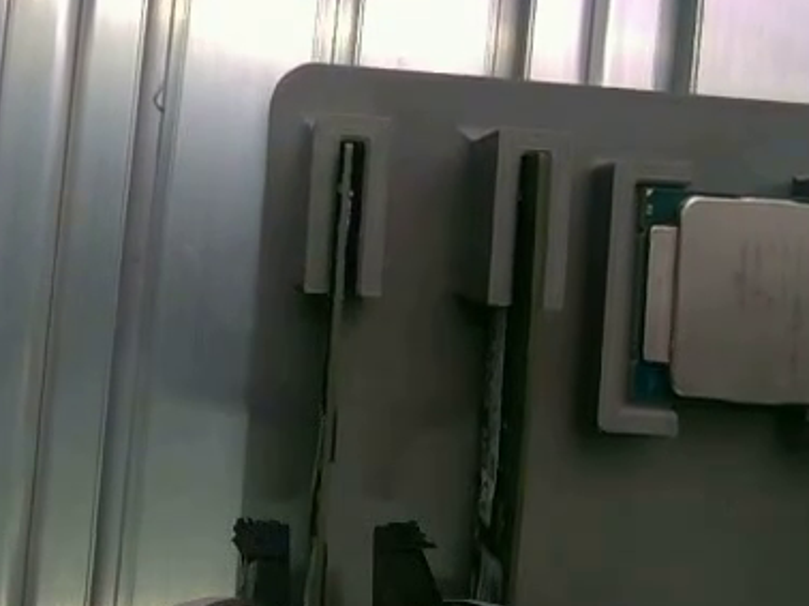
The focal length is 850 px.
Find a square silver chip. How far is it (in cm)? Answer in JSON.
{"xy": [765, 300], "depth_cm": 17.6}
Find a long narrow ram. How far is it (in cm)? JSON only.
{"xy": [347, 228], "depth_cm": 16.6}
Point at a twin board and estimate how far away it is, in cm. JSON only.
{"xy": [527, 268], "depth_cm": 16.4}
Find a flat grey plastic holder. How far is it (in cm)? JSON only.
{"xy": [435, 420], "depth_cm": 18.6}
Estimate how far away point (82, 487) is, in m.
0.192
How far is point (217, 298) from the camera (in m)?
0.191
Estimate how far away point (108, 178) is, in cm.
19.3
